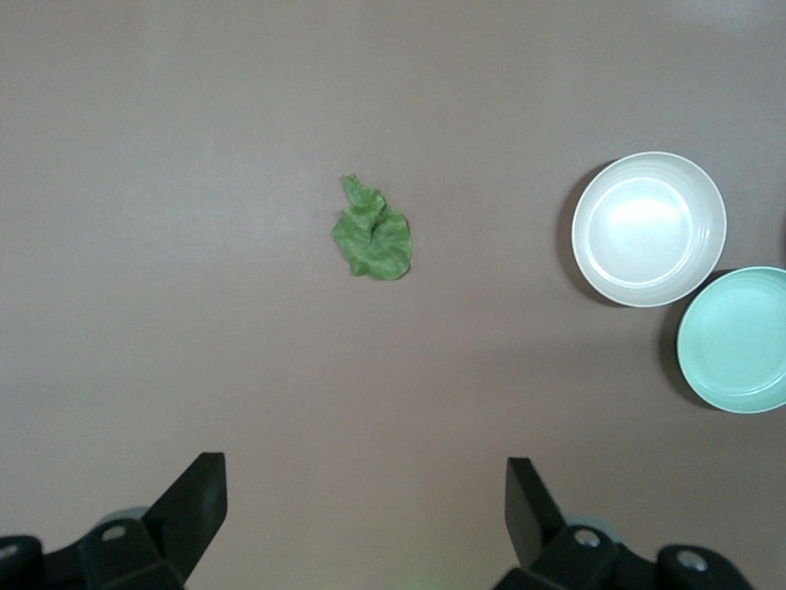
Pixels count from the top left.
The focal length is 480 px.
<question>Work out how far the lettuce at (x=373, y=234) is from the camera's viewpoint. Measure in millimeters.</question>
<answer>roughly 629 millimeters</answer>
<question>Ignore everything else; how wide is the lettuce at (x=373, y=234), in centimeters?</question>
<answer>roughly 9.9 centimeters</answer>
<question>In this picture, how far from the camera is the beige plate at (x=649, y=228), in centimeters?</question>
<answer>roughly 61.9 centimeters</answer>
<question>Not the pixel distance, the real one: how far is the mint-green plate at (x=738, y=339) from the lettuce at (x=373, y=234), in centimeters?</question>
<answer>roughly 51.5 centimeters</answer>
